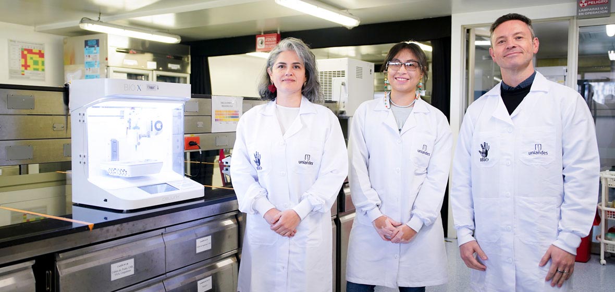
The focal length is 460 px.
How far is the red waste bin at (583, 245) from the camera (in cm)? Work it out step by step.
Endpoints: (592, 228), (589, 260)
Real size ≈ 29.2 cm
Apparent size = sqrt((592 - 589)^2 + (260 - 228)^2) = 32 px
Distance from the camera = focal length * real size / apparent size = 460 * 29.2 / 32 = 419.8 cm
